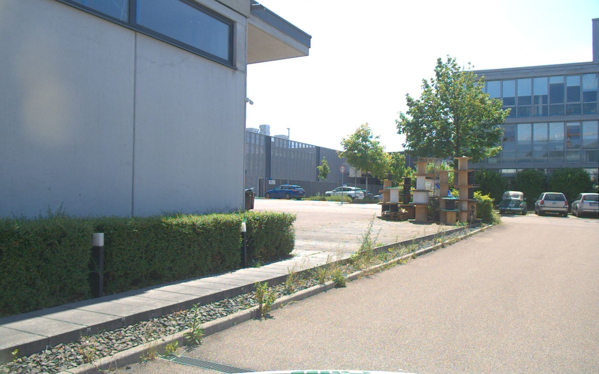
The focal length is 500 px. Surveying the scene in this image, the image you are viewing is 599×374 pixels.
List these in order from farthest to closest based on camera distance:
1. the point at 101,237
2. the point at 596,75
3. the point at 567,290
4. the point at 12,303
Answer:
the point at 596,75 → the point at 567,290 → the point at 101,237 → the point at 12,303

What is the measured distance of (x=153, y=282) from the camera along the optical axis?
6.82 metres

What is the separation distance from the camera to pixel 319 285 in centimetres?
784

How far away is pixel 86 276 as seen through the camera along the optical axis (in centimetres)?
577

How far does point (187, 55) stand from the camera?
9061 mm

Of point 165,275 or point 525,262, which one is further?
point 525,262

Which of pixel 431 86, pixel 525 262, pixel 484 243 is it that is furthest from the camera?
pixel 431 86

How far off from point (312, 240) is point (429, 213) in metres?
13.5

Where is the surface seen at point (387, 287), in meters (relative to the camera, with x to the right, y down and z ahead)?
(1.34, 1.59, 8.10)

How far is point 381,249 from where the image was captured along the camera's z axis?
1127cm

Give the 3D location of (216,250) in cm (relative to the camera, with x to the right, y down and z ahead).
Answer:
(-136, 98, 783)

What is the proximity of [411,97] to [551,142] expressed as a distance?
14.0m

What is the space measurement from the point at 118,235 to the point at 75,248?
1.97ft

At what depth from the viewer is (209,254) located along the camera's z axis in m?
7.65

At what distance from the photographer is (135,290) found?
21.0 ft

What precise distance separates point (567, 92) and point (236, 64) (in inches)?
1509

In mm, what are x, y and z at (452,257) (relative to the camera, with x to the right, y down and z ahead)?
(3482, 1661, 11861)

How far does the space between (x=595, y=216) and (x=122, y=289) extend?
32.8 meters

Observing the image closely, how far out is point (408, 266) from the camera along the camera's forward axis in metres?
10.5

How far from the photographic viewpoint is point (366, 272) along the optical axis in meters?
9.17

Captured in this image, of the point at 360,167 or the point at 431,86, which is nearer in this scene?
the point at 431,86

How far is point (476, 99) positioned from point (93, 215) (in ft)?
106

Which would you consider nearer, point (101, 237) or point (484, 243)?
point (101, 237)
